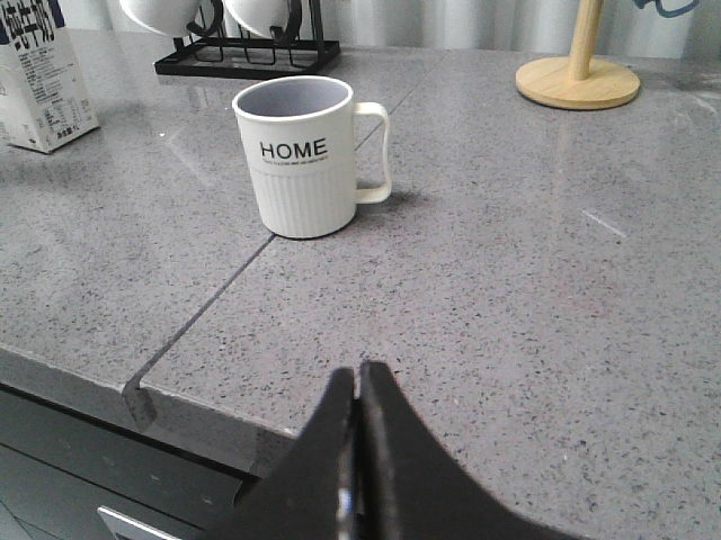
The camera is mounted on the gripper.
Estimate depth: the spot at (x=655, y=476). Around 24.7 cm
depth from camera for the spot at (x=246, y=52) Around 77.8 cm
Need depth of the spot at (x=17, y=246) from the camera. Around 43.5 cm
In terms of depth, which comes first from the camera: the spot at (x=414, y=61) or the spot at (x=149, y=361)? The spot at (x=149, y=361)
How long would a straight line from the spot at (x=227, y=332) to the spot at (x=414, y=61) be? Around 51.7 cm
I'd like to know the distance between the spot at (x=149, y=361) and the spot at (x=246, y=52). Around 57.1 cm
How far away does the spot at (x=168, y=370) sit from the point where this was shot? Around 31.8 cm
